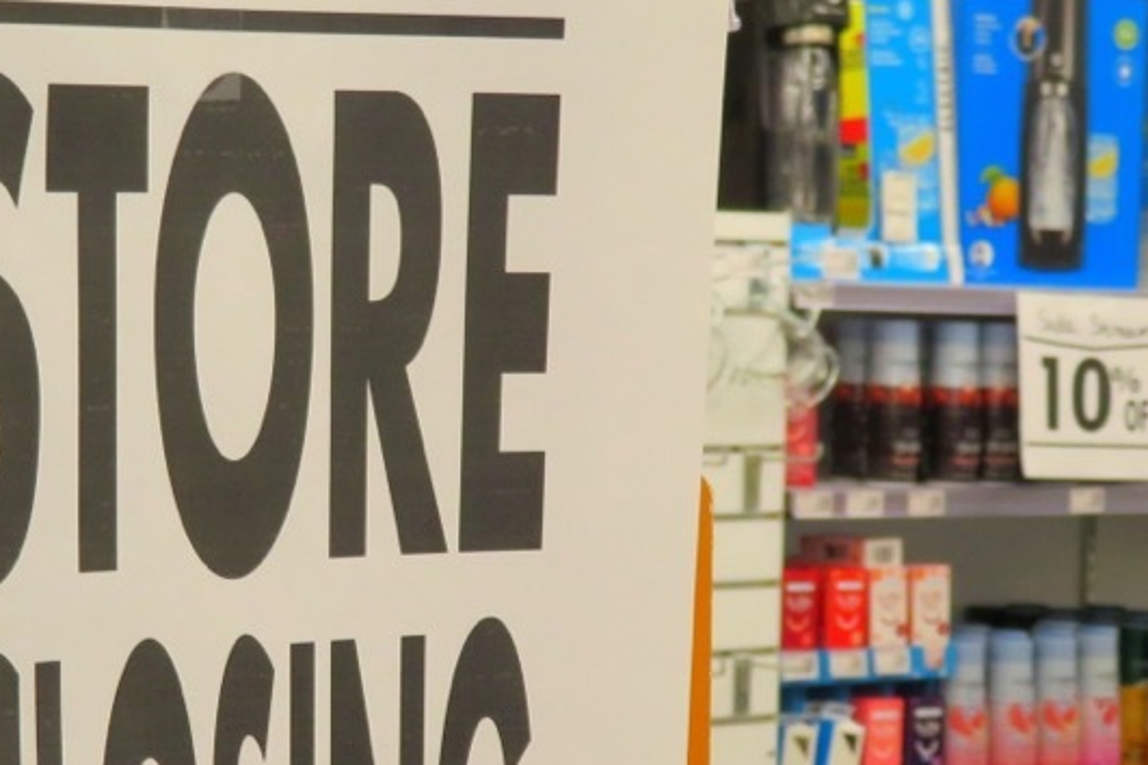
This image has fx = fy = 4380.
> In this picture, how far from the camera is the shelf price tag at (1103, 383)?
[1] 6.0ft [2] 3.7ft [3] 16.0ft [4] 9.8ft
3
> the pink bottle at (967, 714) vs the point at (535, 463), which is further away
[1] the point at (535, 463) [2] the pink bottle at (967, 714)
2
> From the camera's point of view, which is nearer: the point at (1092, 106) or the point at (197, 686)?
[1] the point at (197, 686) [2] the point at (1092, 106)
1
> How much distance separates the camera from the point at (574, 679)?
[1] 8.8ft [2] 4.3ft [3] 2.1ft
1
